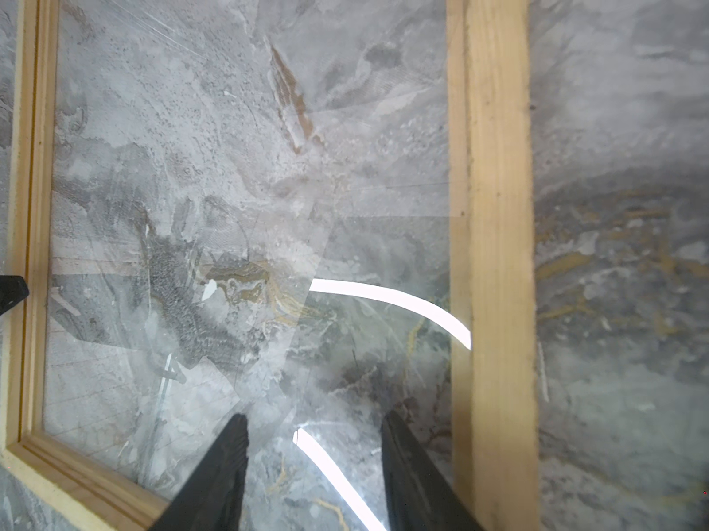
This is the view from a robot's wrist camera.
> distance from camera to pixel (121, 25)?
1) 17.7 centimeters 2) 32.3 centimeters
1
> how far away is pixel (423, 37) from the camera in this shot
1) 10.8 centimeters 2) 15.9 centimeters
1
> Depth to pixel (348, 298), please.
1) 11.6 centimeters 2) 6.9 centimeters
1
> Check if pixel (4, 367) is closer to camera than pixel (588, 491).
1) No 2) Yes
1
> How much is the distance from pixel (423, 37) to pixel (4, 367)?
1) 7.5 centimeters 2) 35.3 centimeters 3) 3.5 centimeters 4) 16.3 centimeters
2
> Compared with pixel (218, 470), is pixel (278, 231) closer to the camera?
1) Yes 2) No
2
